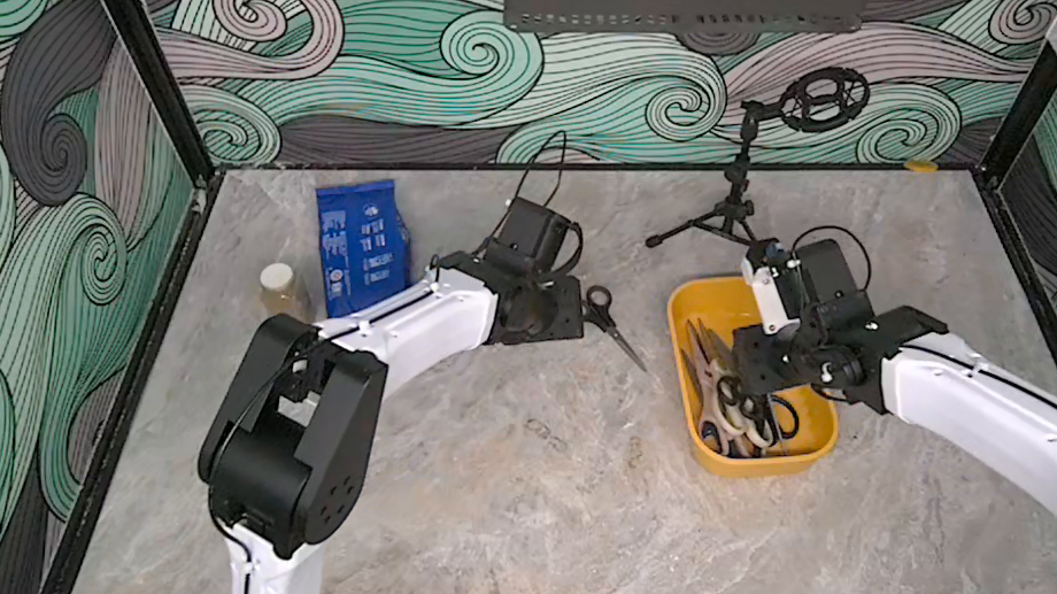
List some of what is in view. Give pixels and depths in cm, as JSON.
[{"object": "cream handled kitchen scissors", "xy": [704, 376], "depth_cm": 98.9}, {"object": "small black scissors", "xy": [606, 321], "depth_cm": 106.1}, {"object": "tan small bottle", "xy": [275, 280], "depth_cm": 97.5}]
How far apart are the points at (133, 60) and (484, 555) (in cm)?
77.1
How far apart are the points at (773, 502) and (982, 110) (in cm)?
67.3
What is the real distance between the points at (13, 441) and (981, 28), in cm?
124.2
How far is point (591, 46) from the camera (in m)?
1.112
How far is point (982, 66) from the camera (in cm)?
114.4
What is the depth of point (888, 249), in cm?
114.5
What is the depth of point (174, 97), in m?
1.160
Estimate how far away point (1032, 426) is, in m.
0.521
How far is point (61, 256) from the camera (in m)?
0.935
